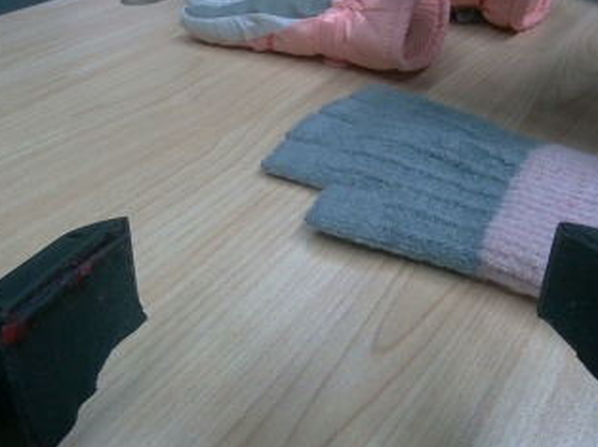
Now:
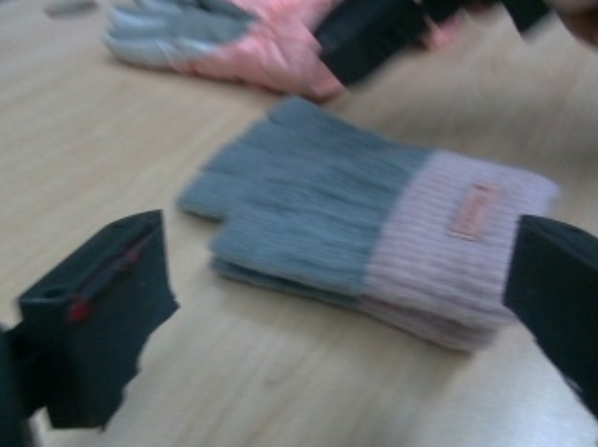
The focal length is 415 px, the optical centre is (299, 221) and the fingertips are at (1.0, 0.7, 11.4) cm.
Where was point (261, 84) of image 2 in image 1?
[343, 59]
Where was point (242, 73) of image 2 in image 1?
[323, 48]
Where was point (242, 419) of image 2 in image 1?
[349, 388]
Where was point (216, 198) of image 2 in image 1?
[301, 164]
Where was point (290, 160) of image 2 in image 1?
[377, 136]
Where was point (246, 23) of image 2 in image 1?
out of view
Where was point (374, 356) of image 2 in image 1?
[498, 327]
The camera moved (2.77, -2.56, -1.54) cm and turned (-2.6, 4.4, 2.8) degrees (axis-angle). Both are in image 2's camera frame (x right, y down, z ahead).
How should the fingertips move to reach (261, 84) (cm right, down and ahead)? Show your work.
In image 1: (343, 59)
Lens distortion: small
Corrected for the turn = (343, 59) rotated by (2.6, -4.4, -2.8) degrees = (303, 36)
Disparity in y = 36 - 84 = -48 px
Pixels from centre = 36 - 221 = -185 px
Depth = (focal length * move down - pixels from centre * move ahead) / disparity = (415 * (-2.56) - (-185) * (-1.54)) / (-48) = (-1062.4 - 284.9) / (-48) = -1347.3 / (-48) = 28.1 cm
Right of the camera = (x - centre x) * depth / focal length = (261 - 299) * 28.1 / 415 = -2.6 cm
Down from the camera = (y - centre y) * depth / focal length = (84 - 221) * 28.1 / 415 = -9.3 cm
Offset = (right, down, depth) - fingertips = (-2.6, -9.3, 28.1) - (1.0, 0.7, 11.4) = (-3.6, -10.0, 16.7) cm
Between the fingers? no
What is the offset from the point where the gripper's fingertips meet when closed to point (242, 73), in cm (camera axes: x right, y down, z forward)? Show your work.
In image 1: (323, 48)
Lens distortion: small
Corrected for the turn = (323, 48) rotated by (2.6, -4.4, -2.8) degrees = (282, 25)
Disparity in y = 25 - 73 = -48 px
Pixels from centre = 25 - 221 = -196 px
Depth = (focal length * move down - pixels from centre * move ahead) / disparity = (415 * (-2.56) - (-196) * (-1.54)) / (-48) = (-1062.4 - 301.84) / (-48) = -1364.24 / (-48) = 28.4 cm
Right of the camera = (x - centre x) * depth / focal length = (242 - 299) * 28.4 / 415 = -3.9 cm
Down from the camera = (y - centre y) * depth / focal length = (73 - 221) * 28.4 / 415 = -10.1 cm
Offset = (right, down, depth) - fingertips = (-3.9, -10.1, 28.4) - (1.0, 0.7, 11.4) = (-4.9, -10.8, 17.0) cm
Between the fingers? no
